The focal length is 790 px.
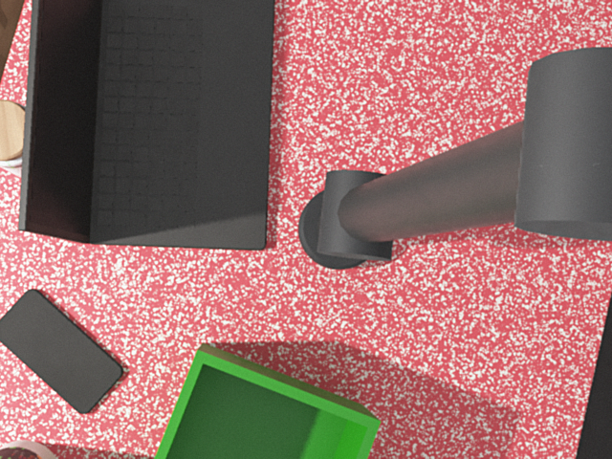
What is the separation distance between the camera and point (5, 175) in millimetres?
908

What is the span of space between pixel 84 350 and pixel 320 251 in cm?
31.9

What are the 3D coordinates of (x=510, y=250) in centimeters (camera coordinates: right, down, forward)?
(24.3, 2.5, 95.2)

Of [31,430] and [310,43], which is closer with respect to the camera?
[31,430]

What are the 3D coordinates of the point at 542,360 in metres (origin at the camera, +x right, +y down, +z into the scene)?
(0.279, 0.154, 0.945)

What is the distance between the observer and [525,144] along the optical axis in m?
0.383

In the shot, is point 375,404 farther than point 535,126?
Yes

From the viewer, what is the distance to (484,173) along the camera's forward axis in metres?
0.445

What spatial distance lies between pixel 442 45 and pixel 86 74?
0.423 m

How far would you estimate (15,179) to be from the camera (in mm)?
909

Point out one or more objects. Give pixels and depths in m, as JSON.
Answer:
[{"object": "phone", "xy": [57, 351], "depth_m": 0.890}, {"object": "laptop", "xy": [148, 122], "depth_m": 0.915}]

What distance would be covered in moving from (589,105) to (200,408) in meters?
0.655

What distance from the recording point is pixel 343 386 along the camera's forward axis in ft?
3.026

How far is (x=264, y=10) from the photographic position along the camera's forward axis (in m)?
0.938

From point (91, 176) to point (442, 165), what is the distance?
1.687 ft

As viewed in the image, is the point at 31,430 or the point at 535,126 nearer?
the point at 535,126

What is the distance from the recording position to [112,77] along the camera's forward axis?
3.003ft

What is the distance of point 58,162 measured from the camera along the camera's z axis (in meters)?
0.790
